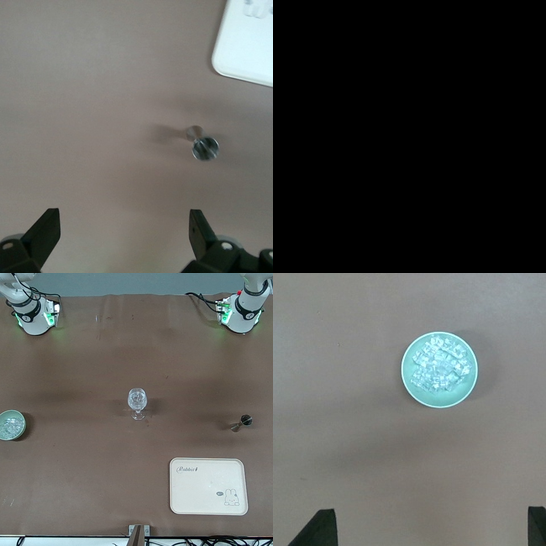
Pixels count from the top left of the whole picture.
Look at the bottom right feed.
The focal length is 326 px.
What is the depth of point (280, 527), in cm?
69.5
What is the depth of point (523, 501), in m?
0.665
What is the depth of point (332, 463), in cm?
66.3
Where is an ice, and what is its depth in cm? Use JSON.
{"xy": [441, 366], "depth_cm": 58.8}
